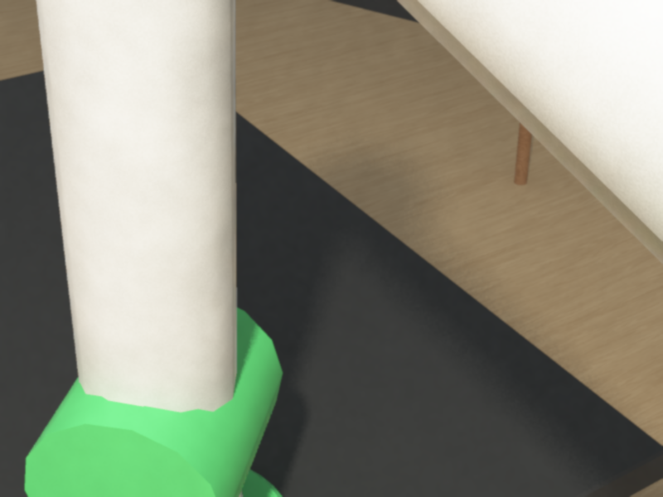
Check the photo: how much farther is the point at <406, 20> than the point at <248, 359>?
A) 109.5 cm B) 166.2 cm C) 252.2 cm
C

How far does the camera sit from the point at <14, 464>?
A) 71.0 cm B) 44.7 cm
A

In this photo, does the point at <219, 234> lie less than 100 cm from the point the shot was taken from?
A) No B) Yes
B

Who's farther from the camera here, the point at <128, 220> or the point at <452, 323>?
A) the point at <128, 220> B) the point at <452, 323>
B

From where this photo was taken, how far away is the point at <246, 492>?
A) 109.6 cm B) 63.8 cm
B

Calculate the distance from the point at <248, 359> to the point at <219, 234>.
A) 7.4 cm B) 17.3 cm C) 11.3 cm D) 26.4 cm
C

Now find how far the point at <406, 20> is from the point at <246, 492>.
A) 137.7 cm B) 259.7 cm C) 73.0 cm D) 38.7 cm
B

